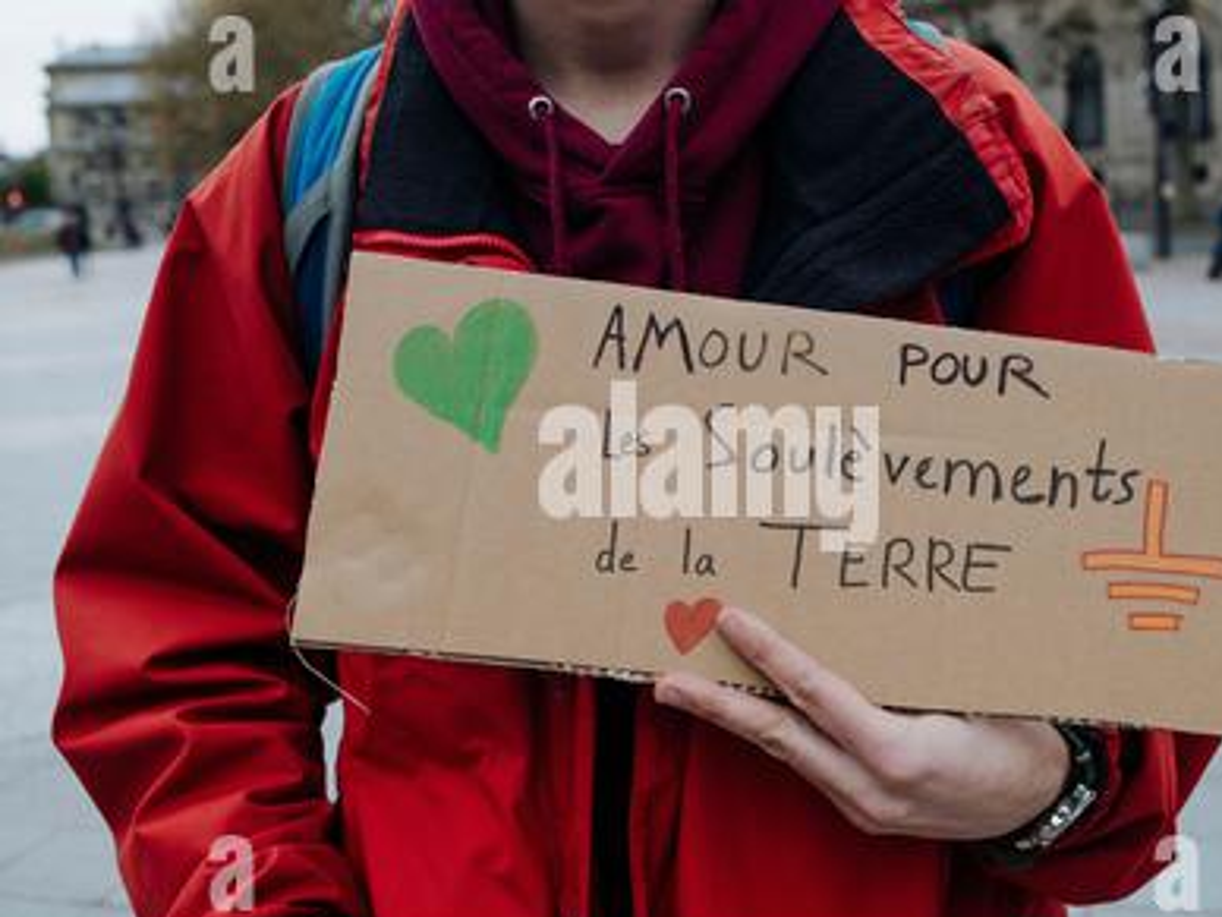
the blue backpack strap at [322, 190] distance from the cardboard sign at [851, 521] (cm) = 30.6
depth of the jacket collar (cm) = 113.5
camera range to the blue backpack strap at [322, 190] (cm) = 116.9
